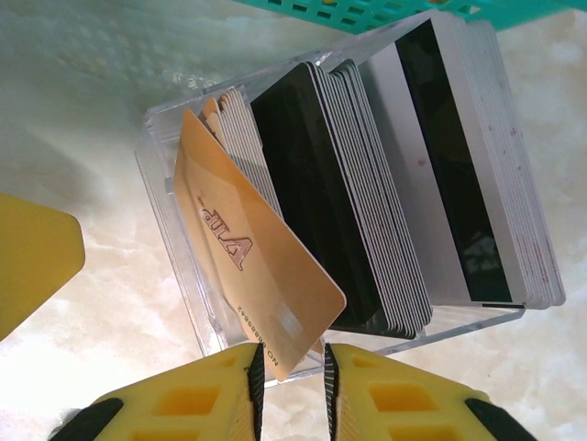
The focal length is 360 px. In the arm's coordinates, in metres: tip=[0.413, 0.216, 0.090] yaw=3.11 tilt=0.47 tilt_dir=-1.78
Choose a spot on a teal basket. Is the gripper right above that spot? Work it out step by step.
Teal basket: pixel (349, 16)
Going straight down, the gripper lands at: (292, 345)
Gap right in the image ~ 0.027 m
Gap up in the image ~ 0.120 m
Image right, in the arm's axes = (cos(yaw), sin(yaw)) = (cos(3.11), sin(3.11)) = (-1.000, 0.032)
Image up, in the arm's axes = (-sin(yaw), cos(yaw)) = (-0.032, -1.000)
Move = gap right * image right + gap up * image up = 0.027 * (-1.000, 0.032) + 0.120 * (-0.032, -1.000) = (-0.031, -0.119) m
Goal = tip + move = (0.413, 0.216) + (-0.031, -0.119) = (0.382, 0.097) m
Distance to move = sqrt((-0.031)**2 + (-0.119)**2) = 0.123 m
Lined up (within 0.02 m)? 0.123 >= 0.02, so no
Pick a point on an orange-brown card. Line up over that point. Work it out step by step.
Orange-brown card: pixel (225, 201)
Going straight down, the gripper lands at: (292, 345)
Gap right in the image ~ -0.020 m
Gap up in the image ~ 0.042 m
Image right, in the arm's axes = (cos(yaw), sin(yaw)) = (cos(3.11), sin(3.11)) = (-1.000, 0.032)
Image up, in the arm's axes = (-sin(yaw), cos(yaw)) = (-0.032, -1.000)
Move = gap right * image right + gap up * image up = -0.020 * (-1.000, 0.032) + 0.042 * (-0.032, -1.000) = (0.019, -0.043) m
Goal = tip + move = (0.413, 0.216) + (0.019, -0.043) = (0.432, 0.173) m
Distance to move = sqrt(0.019**2 + (-0.043)**2) = 0.047 m
Lined up before the move (within 0.02 m)? 0.047 >= 0.02, so no
